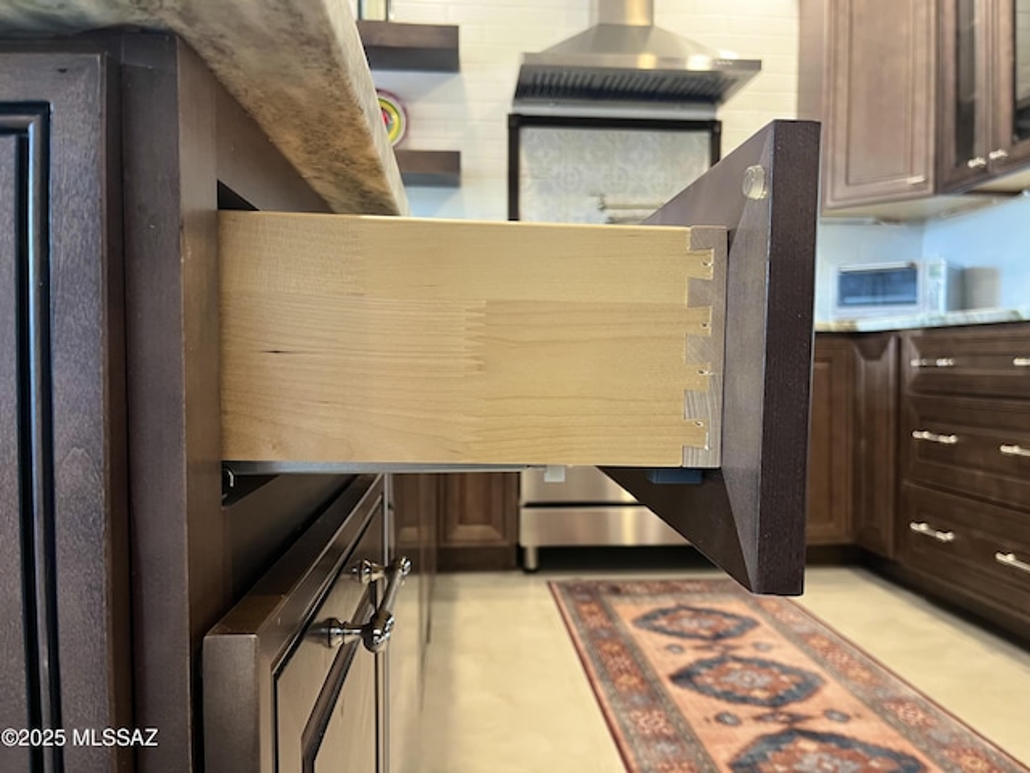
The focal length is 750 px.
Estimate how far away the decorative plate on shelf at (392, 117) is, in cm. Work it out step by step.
Endpoints: (382, 89), (396, 147)
Real size ≈ 22.5 cm
Size in pixels = √((396 − 382)² + (147 − 89)²) = 60 px
Depth = focal length × real size / size in pixels = 750 × 22.5 / 60 = 281.2 cm
